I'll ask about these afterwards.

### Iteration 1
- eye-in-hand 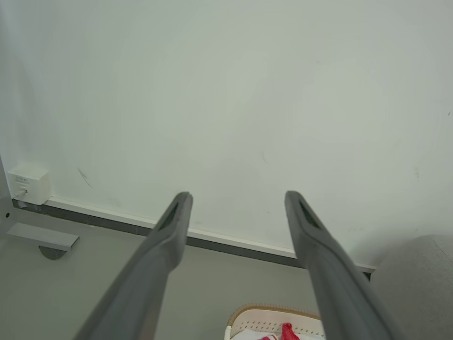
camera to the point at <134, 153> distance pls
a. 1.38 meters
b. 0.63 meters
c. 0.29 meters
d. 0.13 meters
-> b

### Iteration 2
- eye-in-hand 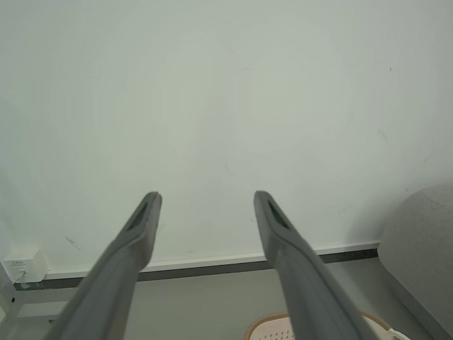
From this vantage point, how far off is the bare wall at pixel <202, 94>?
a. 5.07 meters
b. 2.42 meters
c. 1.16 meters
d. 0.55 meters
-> d
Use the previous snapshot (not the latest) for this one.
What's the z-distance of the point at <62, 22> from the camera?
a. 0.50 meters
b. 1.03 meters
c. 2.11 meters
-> a
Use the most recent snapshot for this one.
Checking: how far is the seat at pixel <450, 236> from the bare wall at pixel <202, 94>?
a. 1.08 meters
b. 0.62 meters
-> b
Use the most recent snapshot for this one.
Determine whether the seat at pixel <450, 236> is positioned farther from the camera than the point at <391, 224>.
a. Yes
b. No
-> b
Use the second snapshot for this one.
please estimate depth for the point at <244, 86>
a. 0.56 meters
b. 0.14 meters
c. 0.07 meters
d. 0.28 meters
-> a
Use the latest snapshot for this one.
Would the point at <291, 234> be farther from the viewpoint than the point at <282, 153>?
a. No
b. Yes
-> a
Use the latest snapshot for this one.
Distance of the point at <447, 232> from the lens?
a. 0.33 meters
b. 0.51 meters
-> b
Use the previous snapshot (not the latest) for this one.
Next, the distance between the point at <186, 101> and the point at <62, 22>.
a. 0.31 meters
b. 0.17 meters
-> a
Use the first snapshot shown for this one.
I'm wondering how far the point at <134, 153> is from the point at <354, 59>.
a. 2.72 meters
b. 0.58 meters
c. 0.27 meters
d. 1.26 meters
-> b
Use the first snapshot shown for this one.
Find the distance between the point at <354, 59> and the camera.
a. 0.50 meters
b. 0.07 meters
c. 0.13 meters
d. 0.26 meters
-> a
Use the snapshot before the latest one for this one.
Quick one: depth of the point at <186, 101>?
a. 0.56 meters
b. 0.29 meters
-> a
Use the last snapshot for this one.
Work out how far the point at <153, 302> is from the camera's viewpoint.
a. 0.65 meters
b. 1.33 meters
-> a
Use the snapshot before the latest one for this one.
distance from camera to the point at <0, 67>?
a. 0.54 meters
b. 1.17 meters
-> a
